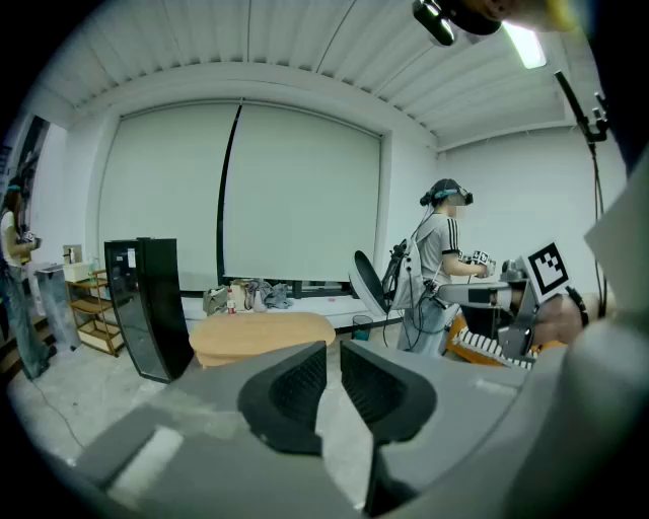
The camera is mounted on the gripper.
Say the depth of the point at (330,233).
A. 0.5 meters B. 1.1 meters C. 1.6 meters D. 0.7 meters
C

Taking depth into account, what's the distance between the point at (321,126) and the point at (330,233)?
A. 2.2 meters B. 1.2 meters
B

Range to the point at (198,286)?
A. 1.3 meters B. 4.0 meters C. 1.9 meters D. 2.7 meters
A

